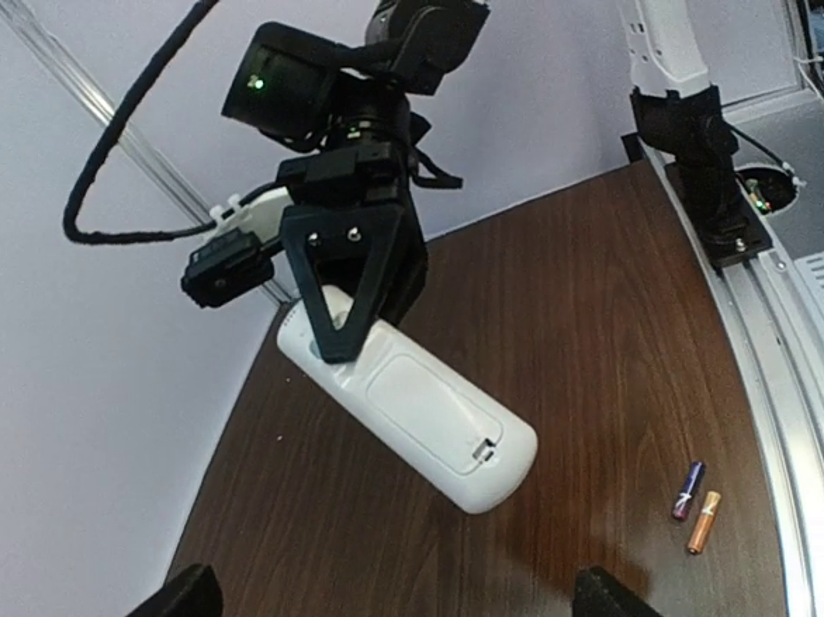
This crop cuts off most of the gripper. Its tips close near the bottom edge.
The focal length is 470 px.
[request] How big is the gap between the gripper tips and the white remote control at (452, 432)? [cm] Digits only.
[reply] 10.3
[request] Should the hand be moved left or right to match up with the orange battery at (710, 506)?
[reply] right
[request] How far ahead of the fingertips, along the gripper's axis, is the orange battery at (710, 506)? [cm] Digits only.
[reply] 13.1
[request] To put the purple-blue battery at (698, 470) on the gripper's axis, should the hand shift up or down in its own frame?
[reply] down
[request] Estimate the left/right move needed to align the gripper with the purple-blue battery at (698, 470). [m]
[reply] right: 0.214
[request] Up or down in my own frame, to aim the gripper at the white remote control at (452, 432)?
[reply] down
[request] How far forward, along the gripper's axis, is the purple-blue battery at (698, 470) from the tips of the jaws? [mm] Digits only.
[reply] 158
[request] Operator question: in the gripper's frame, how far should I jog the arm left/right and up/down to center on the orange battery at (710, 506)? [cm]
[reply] right: 21.4, down: 11.4
